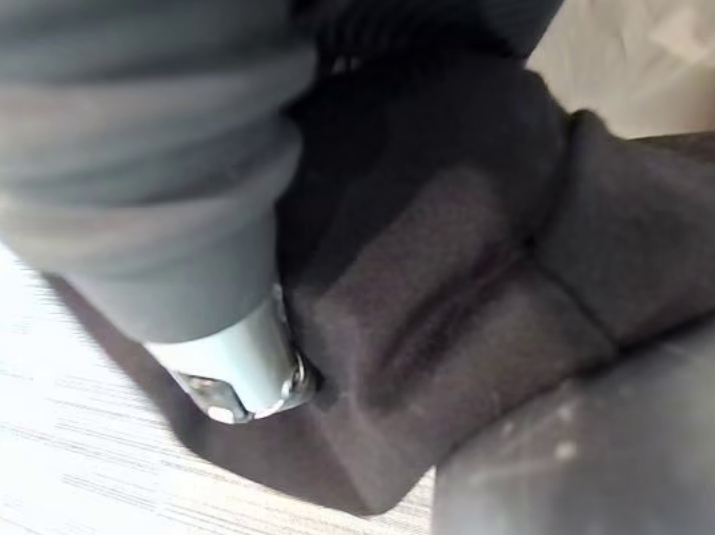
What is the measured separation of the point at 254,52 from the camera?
0.203ft

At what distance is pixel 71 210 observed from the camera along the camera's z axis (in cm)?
6.7

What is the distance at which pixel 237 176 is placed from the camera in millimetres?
72

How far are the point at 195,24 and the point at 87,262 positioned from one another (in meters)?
0.04

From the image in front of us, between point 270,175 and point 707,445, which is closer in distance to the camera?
point 270,175

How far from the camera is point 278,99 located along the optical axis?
0.07 metres

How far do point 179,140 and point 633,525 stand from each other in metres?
0.15

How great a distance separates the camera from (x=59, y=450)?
760 mm

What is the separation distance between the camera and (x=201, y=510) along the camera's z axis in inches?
26.03

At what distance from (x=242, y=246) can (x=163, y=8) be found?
0.04 m

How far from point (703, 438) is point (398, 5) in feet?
0.48

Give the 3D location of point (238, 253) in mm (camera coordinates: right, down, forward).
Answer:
(-24, -3, 81)

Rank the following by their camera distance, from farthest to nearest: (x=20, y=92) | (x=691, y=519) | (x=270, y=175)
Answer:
(x=691, y=519), (x=270, y=175), (x=20, y=92)

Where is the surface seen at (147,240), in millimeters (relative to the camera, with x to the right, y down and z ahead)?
(-37, -5, 70)

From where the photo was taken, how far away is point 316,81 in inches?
4.06

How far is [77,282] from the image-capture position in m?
0.07

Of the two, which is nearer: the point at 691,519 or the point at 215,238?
the point at 215,238

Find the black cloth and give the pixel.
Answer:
(445, 285)
